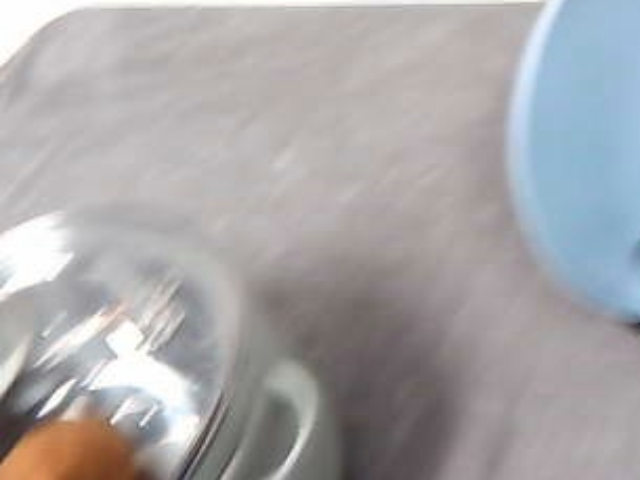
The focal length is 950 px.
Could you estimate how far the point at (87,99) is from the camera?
94.9cm
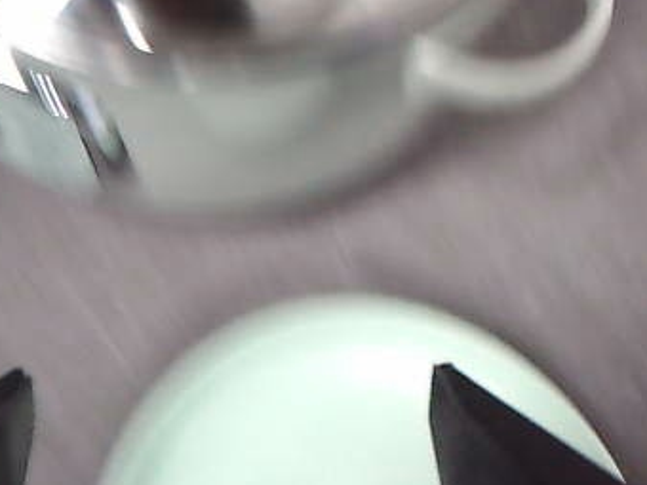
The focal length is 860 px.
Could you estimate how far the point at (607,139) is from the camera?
39.5cm
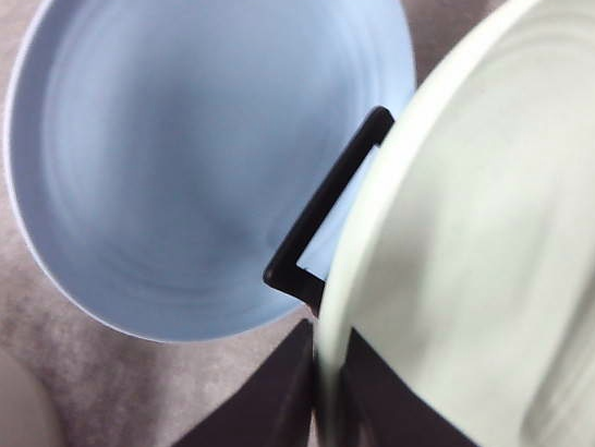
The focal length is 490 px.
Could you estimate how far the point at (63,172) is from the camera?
19.3cm
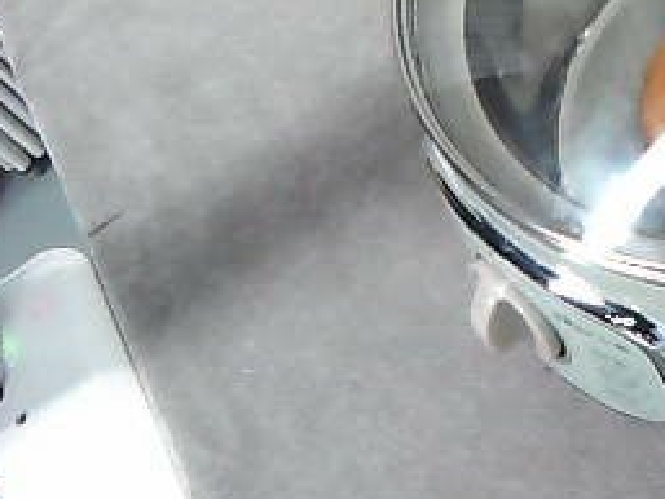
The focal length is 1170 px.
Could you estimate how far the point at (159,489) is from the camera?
48.4cm
